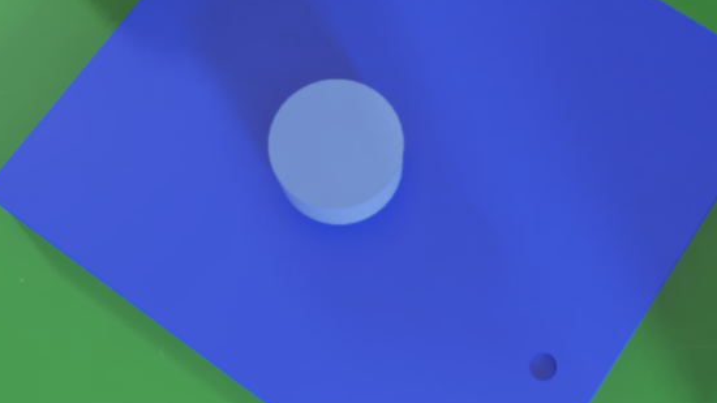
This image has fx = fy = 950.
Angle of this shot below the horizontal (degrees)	77
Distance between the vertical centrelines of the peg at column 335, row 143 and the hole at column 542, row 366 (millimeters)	93
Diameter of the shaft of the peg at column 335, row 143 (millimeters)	42
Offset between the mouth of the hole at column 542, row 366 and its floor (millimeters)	3
